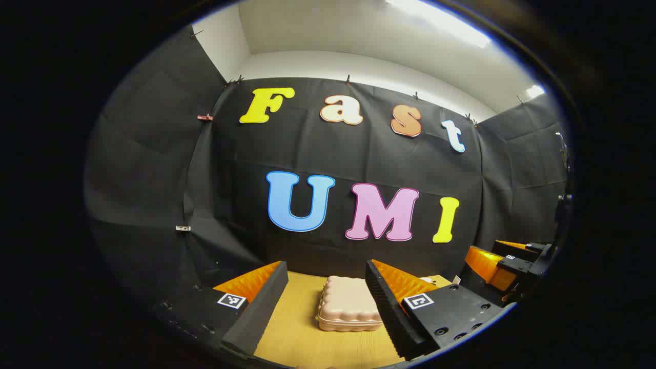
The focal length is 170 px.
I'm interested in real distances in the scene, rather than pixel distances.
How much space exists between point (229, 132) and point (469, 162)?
1.531 m

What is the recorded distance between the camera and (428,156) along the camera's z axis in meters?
0.825

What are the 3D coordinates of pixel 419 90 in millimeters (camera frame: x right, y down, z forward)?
(729, -912, 991)

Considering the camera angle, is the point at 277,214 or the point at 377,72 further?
the point at 377,72

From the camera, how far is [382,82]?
38.40 inches

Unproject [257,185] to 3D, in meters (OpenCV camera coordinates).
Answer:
(-0.367, -0.015, 0.767)

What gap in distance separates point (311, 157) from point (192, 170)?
684mm

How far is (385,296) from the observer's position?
7.9 centimetres

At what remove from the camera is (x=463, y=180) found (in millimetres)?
808

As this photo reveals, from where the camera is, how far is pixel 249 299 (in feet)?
0.223

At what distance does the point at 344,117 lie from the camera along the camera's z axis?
0.849m

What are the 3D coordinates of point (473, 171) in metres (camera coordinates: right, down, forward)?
(0.967, -0.123, 0.814)

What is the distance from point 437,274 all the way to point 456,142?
3.309 ft

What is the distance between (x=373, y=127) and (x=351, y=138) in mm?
154

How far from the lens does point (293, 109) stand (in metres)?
0.816

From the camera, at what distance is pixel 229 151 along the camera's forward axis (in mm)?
767

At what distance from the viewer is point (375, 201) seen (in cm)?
77.5

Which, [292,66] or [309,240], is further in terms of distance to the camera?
[292,66]

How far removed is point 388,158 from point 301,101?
608 millimetres

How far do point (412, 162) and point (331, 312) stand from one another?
84.8 centimetres
